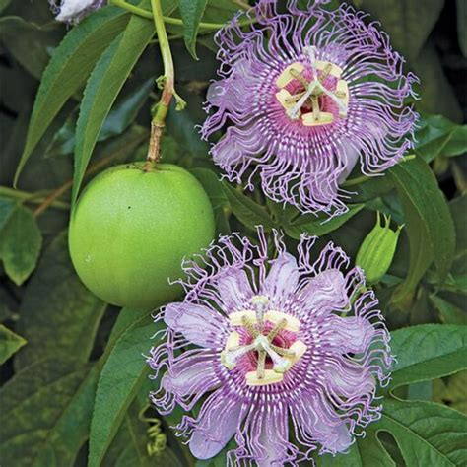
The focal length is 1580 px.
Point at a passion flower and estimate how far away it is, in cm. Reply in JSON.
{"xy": [272, 352], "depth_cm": 46.7}
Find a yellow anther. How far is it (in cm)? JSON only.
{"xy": [280, 317], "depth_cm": 47.7}
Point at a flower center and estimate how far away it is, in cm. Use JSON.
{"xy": [263, 342], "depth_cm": 46.7}
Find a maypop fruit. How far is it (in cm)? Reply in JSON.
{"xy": [138, 233], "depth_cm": 46.7}
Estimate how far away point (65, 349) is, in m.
0.590
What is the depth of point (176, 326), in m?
0.474
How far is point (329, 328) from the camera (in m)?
0.478
